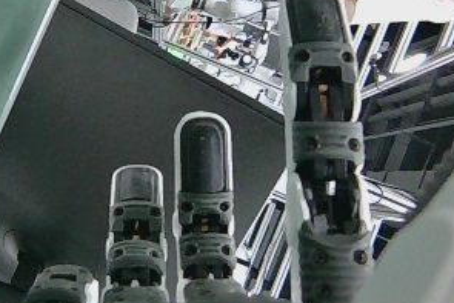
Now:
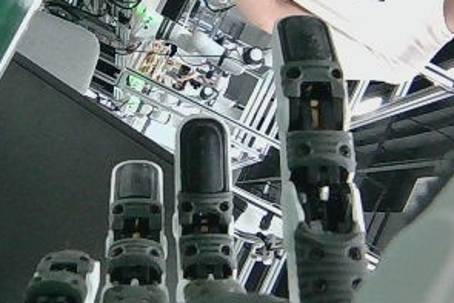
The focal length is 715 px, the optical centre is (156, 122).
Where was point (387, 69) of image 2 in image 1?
[434, 9]
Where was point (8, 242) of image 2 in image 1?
[70, 190]
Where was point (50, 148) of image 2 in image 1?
[106, 89]
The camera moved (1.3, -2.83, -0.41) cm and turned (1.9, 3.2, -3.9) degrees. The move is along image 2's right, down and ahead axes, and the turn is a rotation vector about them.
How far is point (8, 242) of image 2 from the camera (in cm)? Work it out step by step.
Same point in image 1: (70, 190)
Lens distortion: small
Without the rotation = (70, 190) rotated by (-1.9, -3.2, 3.9) degrees = (24, 207)
Parallax in y = 207 − 242 = -35 px
Pixels from centre = 207 − 122 = 85 px
Depth = (focal length × move down − pixels from centre × move ahead) / parallax = (715 × (-2.83) − 85 × (-0.41)) / (-35) = (-2023.45 − (-34.85)) / (-35) = -1988.6 / (-35) = 56.8 cm
